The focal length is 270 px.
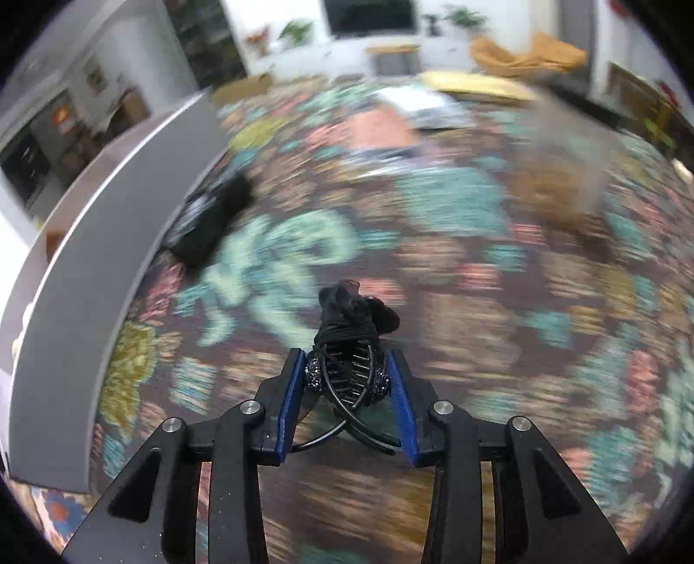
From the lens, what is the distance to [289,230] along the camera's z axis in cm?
22.6

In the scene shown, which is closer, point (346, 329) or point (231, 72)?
point (346, 329)

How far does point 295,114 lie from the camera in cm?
37.7

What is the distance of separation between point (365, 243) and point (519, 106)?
380mm

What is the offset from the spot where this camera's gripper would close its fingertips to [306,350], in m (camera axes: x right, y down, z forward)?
(-0.025, 0.005, 0.038)

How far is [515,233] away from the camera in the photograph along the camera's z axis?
0.18m

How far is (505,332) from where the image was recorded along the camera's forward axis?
0.483 feet

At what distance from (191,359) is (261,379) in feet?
0.22

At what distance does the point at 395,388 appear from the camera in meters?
0.09

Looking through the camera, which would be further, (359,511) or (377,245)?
(377,245)

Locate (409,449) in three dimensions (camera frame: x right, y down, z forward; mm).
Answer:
(19, 47, 65)

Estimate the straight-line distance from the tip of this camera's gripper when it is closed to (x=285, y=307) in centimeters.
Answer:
7.5

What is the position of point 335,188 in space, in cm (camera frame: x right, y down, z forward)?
(-0.8, -9.4, 24.6)

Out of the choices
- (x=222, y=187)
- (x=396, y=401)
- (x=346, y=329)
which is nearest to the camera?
(x=396, y=401)

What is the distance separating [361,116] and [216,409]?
38.8cm

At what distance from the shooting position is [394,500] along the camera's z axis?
0.362 feet

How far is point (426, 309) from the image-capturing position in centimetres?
16.7

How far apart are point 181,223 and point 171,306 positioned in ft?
0.27

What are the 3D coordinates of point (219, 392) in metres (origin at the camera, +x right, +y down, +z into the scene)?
(-0.086, 0.074, 0.161)

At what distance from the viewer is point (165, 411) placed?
0.517 ft

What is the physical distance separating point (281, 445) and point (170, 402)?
16.1cm

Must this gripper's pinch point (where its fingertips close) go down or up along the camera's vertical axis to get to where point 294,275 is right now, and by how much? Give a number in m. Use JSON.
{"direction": "up", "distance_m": 0.045}

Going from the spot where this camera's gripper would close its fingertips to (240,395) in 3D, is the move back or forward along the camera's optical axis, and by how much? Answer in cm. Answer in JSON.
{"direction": "forward", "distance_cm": 2.9}

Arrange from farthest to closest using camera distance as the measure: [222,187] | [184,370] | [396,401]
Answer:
[222,187]
[184,370]
[396,401]

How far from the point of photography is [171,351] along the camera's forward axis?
7.31 inches

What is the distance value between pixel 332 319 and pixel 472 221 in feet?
0.48
